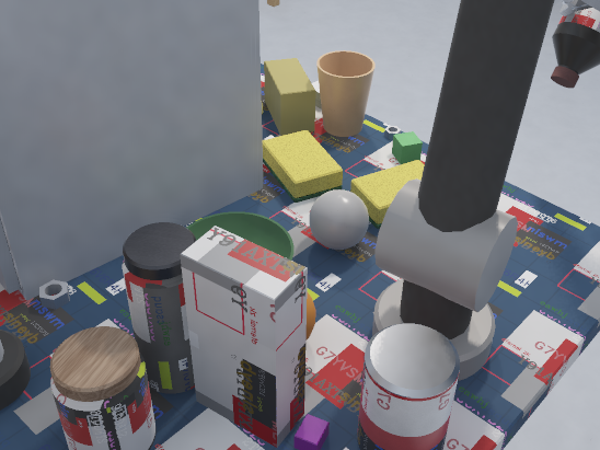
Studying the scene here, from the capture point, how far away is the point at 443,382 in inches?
21.98

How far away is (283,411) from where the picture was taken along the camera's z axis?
624 mm

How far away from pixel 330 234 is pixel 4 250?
0.319 metres

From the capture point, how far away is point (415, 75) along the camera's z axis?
271.7 cm

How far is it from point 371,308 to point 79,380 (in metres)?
0.312

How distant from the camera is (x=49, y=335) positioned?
741mm

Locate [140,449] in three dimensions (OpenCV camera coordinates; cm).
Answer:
(-12.7, 18.0, 62.3)

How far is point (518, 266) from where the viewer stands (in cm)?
81.9

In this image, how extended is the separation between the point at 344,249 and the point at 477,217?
238 millimetres

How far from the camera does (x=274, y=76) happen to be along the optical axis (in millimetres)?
1014

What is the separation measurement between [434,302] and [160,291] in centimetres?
23.6

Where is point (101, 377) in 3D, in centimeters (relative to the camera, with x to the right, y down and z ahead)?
(-14.5, 11.1, 56.8)

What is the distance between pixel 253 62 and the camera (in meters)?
0.813

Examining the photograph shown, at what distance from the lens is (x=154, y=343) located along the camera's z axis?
640mm
